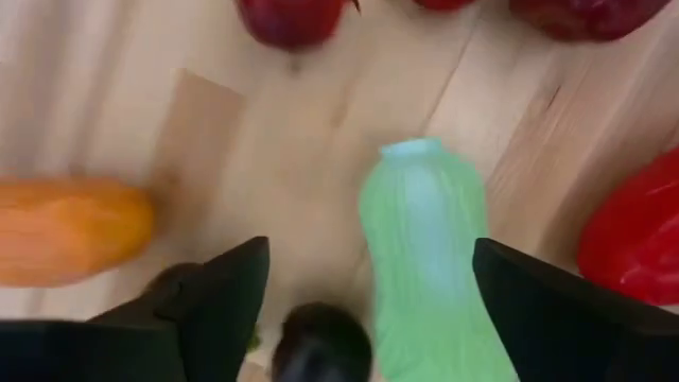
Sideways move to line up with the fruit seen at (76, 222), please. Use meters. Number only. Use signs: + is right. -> -0.124
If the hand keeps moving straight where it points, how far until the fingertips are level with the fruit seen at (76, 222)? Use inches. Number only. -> 1.5
